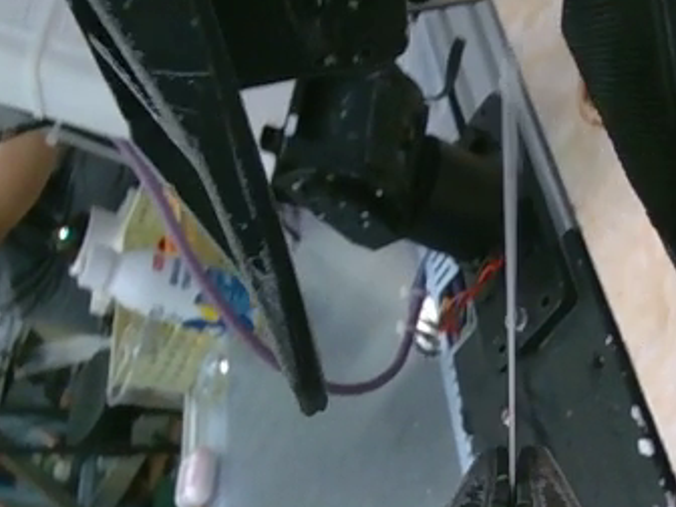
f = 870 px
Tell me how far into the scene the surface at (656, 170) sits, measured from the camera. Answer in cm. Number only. 15.3
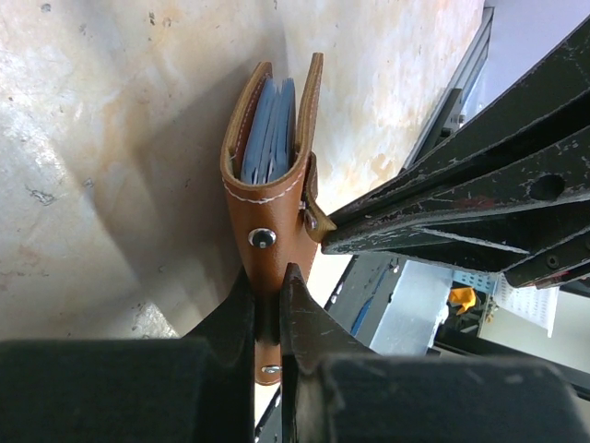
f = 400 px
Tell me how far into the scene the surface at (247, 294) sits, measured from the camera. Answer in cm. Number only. 11.2
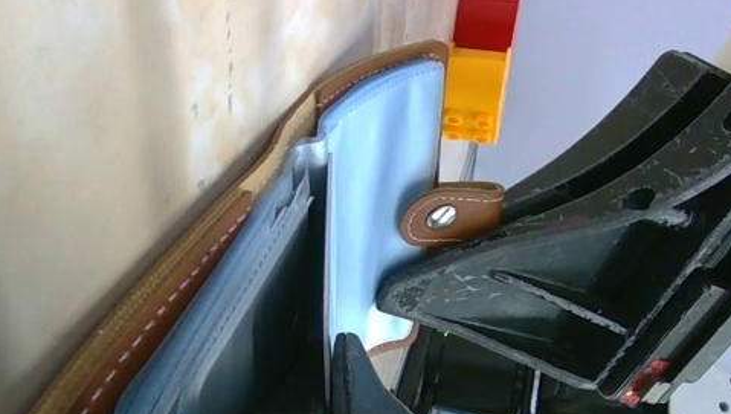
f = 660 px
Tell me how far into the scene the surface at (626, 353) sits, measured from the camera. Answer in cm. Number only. 21.1
